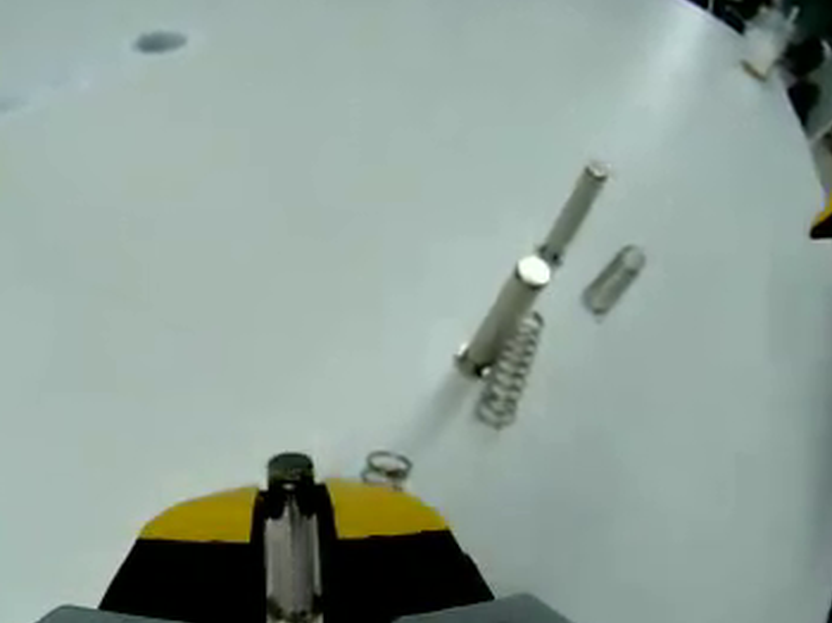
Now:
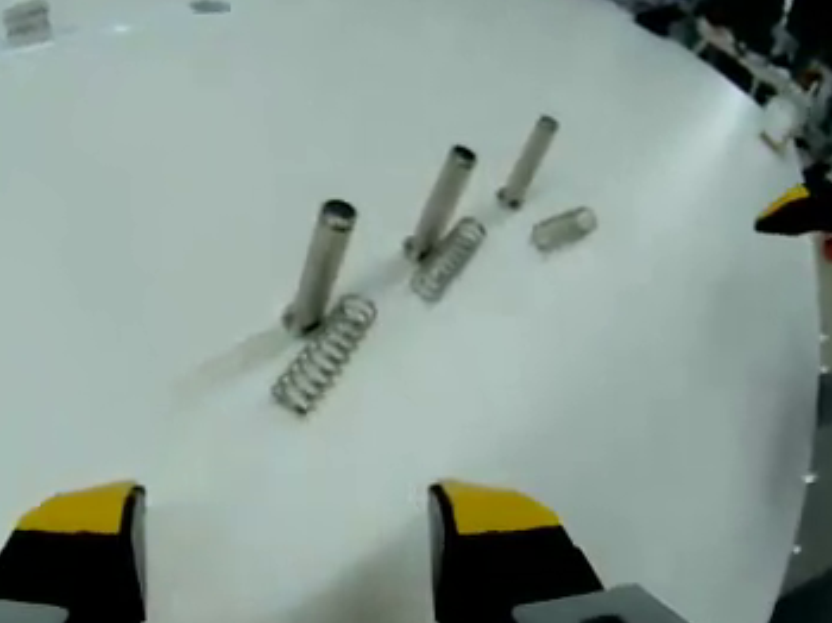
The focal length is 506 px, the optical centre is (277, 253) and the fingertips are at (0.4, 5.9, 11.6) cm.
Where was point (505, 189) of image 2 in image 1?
[546, 245]
